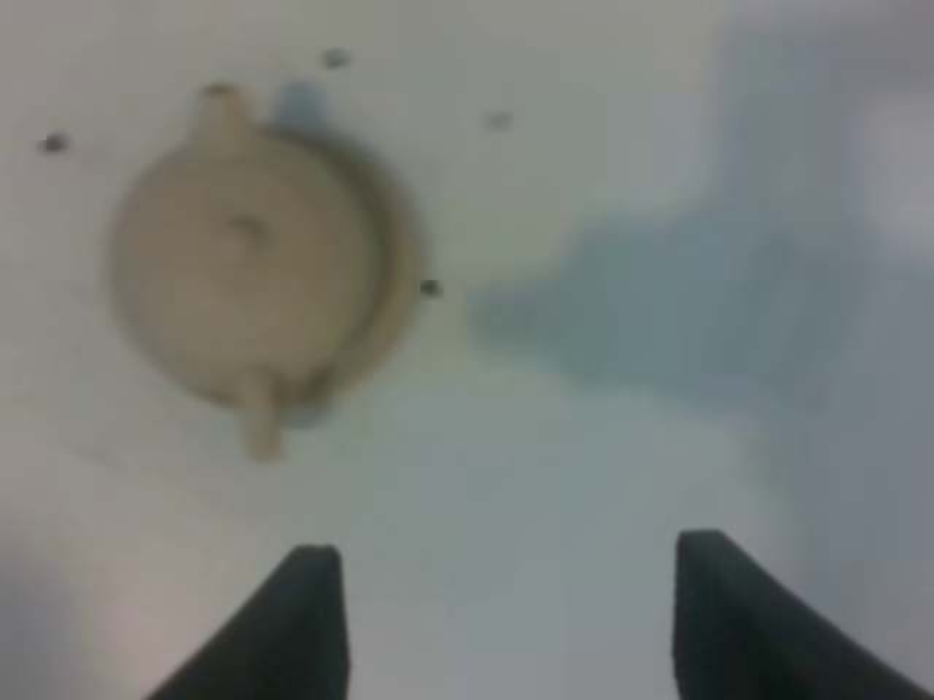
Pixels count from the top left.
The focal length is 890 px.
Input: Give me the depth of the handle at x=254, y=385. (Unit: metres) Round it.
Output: 0.29m, roughly.
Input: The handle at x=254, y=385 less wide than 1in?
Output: Yes
